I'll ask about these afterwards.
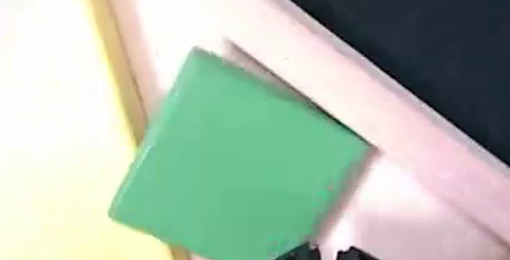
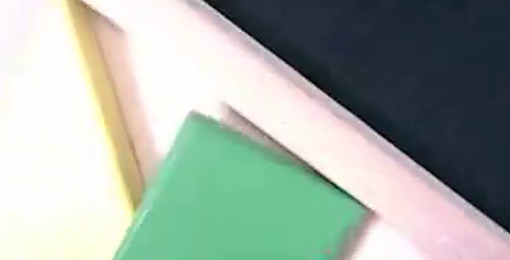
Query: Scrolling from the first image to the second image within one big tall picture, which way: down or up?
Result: up
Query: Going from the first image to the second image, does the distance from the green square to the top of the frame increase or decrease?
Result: increase
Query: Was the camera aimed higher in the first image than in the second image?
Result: no
